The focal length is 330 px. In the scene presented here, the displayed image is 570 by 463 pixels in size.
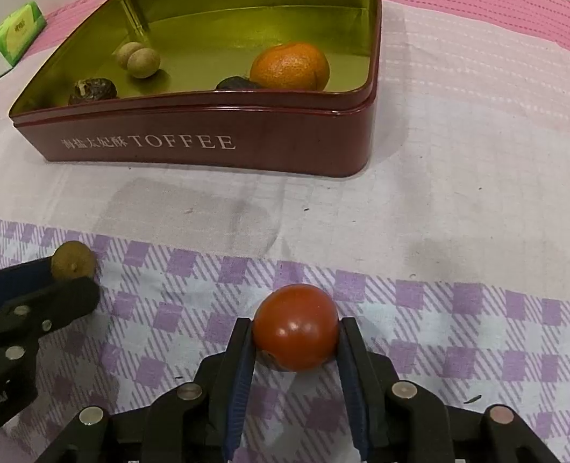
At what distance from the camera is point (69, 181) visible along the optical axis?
18.4cm

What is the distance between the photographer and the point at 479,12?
0.708 feet

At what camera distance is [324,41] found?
207 millimetres

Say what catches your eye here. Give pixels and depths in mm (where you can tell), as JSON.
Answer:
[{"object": "dark fruit", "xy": [234, 84]}, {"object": "red tomato", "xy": [297, 333], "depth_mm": 102}]

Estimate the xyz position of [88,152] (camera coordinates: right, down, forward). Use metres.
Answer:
(-0.124, -0.051, 0.178)

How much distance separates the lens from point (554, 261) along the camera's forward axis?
0.12 m

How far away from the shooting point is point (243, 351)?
9.8cm

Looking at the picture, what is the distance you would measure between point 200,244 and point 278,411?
3.21 inches

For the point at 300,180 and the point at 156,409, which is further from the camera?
the point at 300,180

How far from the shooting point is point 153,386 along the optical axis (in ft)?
0.41

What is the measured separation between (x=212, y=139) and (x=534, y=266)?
0.17 meters

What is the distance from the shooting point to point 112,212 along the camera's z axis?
167 millimetres

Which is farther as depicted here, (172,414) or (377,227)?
(377,227)

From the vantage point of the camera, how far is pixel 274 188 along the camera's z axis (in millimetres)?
158

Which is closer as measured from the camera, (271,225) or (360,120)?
(360,120)

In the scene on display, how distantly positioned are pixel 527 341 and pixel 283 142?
5.58 inches

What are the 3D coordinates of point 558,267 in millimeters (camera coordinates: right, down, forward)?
(135, 16, 121)

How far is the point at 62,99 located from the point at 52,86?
1.7 centimetres
